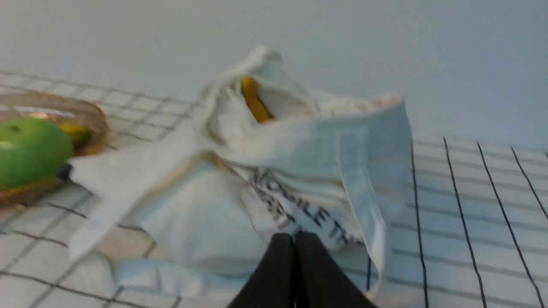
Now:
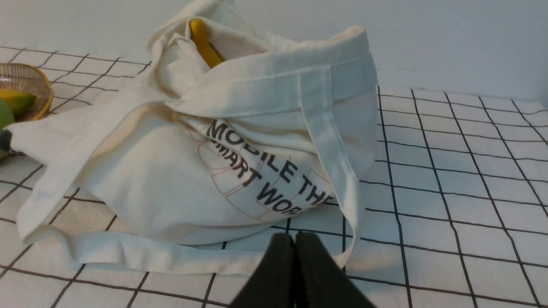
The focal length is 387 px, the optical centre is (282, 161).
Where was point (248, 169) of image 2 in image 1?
[283, 213]
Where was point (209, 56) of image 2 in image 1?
[256, 108]
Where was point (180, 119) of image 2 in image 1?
[226, 165]
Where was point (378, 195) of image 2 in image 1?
[405, 239]
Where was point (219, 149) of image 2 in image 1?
[259, 194]
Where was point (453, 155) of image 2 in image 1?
[482, 203]
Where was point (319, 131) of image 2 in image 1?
[352, 184]
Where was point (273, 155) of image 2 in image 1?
[307, 202]
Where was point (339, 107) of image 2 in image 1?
[372, 163]
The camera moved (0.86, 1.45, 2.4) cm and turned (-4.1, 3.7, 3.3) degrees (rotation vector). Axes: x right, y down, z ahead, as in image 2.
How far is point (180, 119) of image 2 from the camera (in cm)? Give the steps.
Match in image 1: (226, 165)
Lens distortion: small
Corrected for the turn = (226, 165) rotated by (4.1, -3.7, -3.3) degrees = (200, 141)
Shift in y = 141 - 119 = 22 px
Pixels from centre = 141 - 161 = -20 px
Depth = (focal length × move down - pixels from centre × move ahead) / shift = (387 × 1.45 - (-20) × 2.4) / 22 = (561.15 - (-48)) / 22 = 609.15 / 22 = 27.7 cm
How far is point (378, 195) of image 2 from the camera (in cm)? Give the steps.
Match in image 1: (405, 239)
Lens distortion: small
Corrected for the turn = (405, 239) rotated by (4.1, -3.7, -3.3) degrees = (380, 203)
Shift in y = 203 - 195 = 8 px, too small to triangulate
Depth by eye ≈ 37.7 cm
